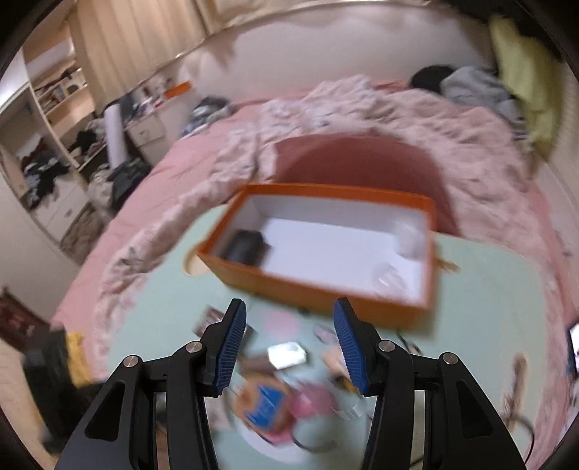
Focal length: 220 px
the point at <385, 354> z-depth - 7 centimetres
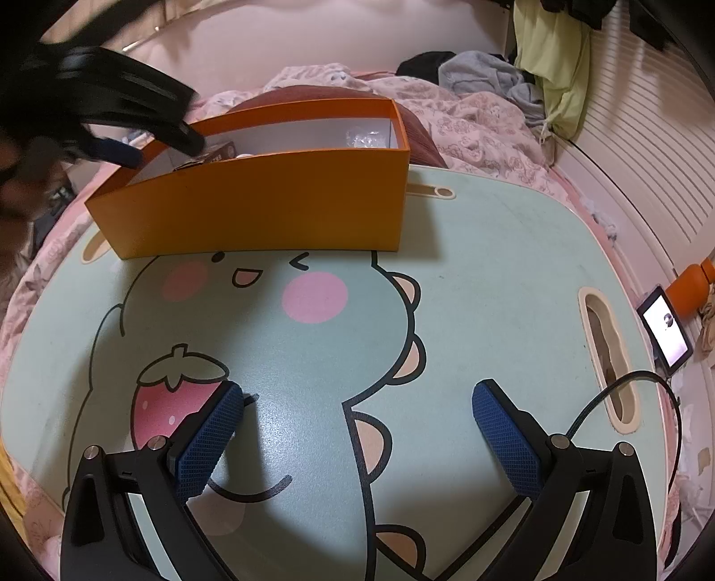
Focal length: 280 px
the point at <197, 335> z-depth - 13 centimetres
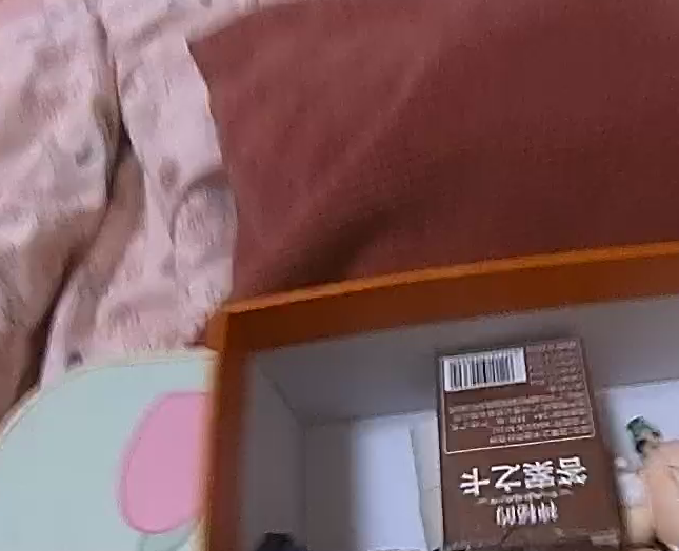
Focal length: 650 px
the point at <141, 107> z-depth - 44 centimetres
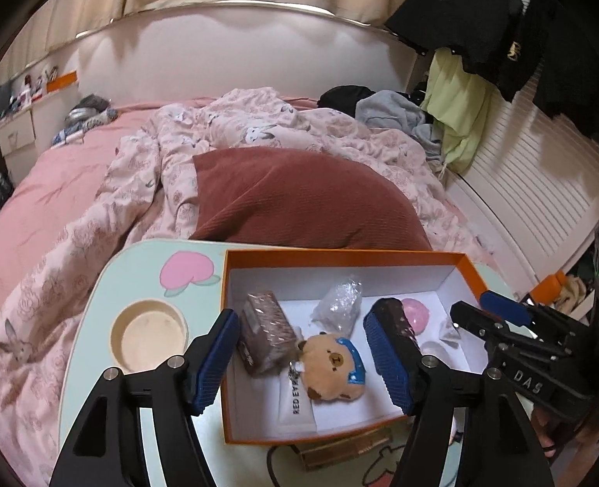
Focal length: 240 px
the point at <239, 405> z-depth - 14 centimetres
